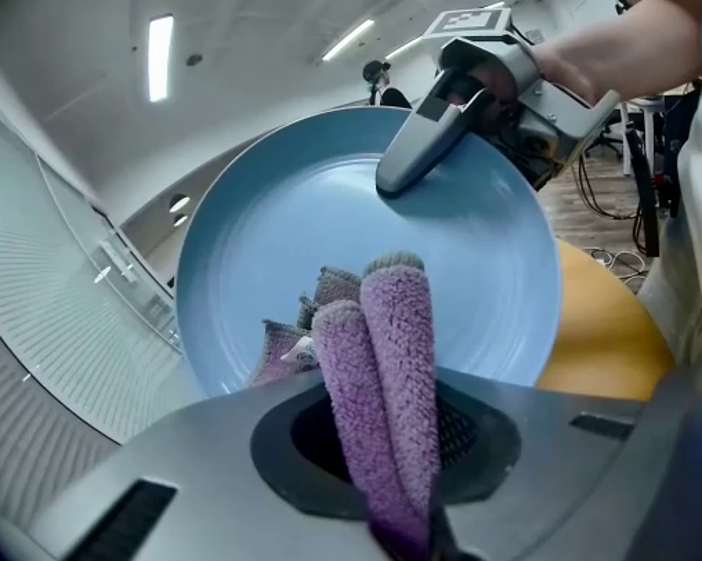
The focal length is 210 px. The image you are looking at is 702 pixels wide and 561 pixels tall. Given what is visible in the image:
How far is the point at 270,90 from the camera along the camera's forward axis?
3187mm

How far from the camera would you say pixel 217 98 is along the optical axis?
8.613 ft

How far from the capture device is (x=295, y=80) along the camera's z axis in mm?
3452

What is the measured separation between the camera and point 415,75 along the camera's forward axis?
4.37 metres

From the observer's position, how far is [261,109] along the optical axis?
127.06 inches

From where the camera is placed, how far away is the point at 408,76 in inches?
176.43

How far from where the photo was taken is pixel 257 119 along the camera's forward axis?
323.3cm

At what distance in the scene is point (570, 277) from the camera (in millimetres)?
239

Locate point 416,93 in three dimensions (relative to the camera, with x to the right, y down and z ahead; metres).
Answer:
(1.912, -5.826, 4.777)

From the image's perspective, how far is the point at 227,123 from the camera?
9.521 feet
